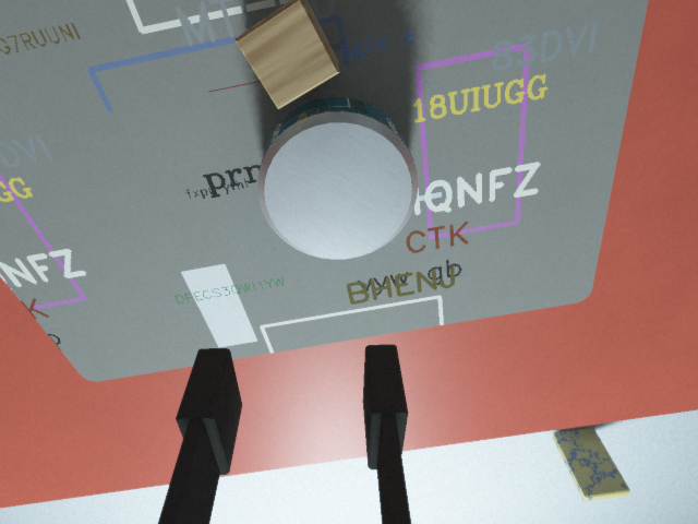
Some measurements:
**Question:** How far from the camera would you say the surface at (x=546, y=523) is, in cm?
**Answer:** ~193.9cm.

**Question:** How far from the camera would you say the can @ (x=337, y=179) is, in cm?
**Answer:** ~21.7cm.

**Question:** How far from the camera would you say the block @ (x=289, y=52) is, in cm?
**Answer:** ~18.5cm.

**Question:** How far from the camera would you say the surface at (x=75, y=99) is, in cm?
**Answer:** ~22.2cm.

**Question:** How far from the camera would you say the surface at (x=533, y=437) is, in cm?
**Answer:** ~153.8cm.

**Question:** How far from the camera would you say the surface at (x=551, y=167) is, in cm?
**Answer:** ~25.8cm.

